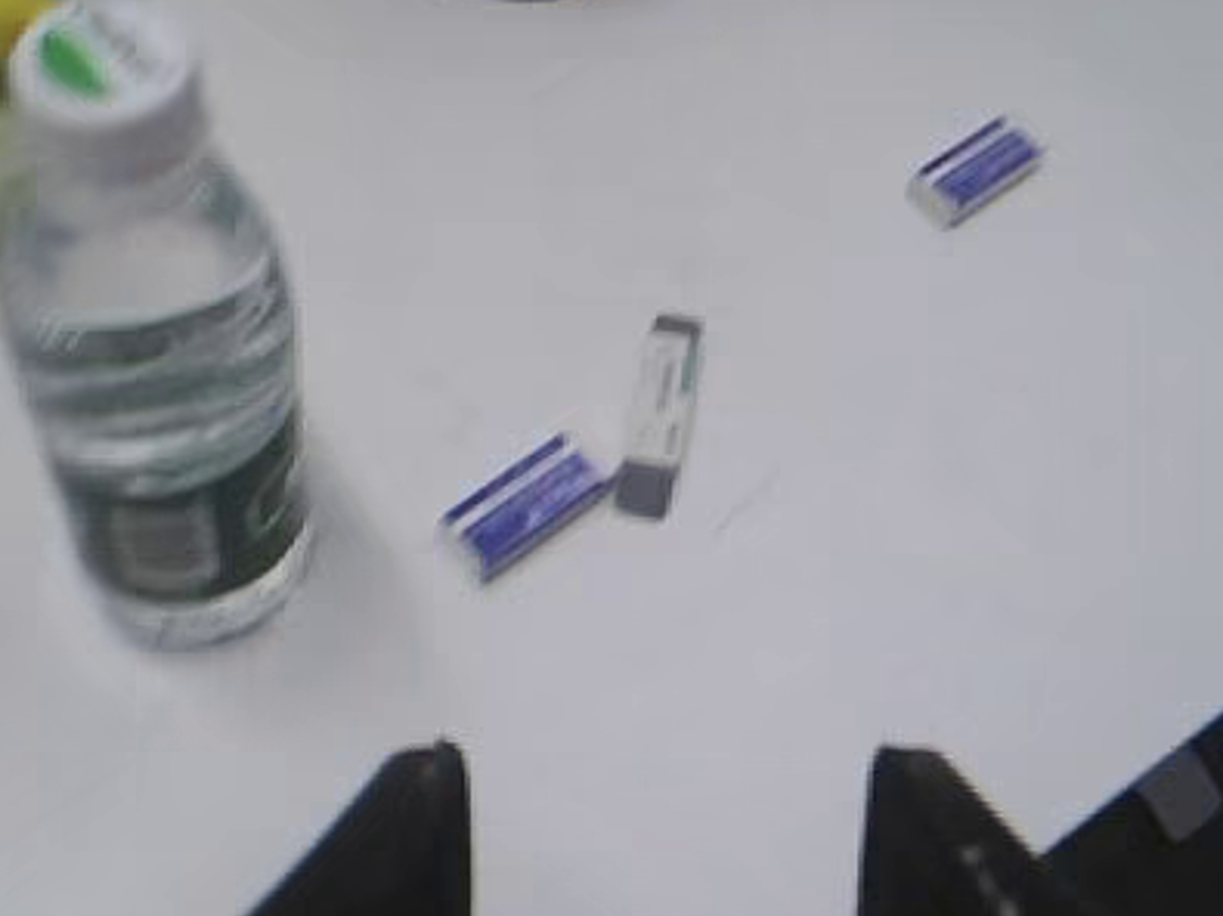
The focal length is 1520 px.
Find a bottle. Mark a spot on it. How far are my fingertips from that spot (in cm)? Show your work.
Where the fingertips would meet: pixel (667, 897), depth ≈ 12.0 cm
Bottle: pixel (140, 280), depth ≈ 29.0 cm
Ahead = object depth - fingertip depth = 29.0 - 12.0 = 17.0 cm
Right of the fingertips ≈ -9.6 cm
Down from the fingertips ≈ -6.7 cm
Straight-line distance = √(ahead² + right² + down²) = √(17.0² + (-9.6)² + (-6.7)²) = 20.6 cm
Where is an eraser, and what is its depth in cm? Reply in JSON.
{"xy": [998, 156], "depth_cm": 51.0}
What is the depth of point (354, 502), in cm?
42.0
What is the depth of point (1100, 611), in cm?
42.8
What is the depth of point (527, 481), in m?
0.42
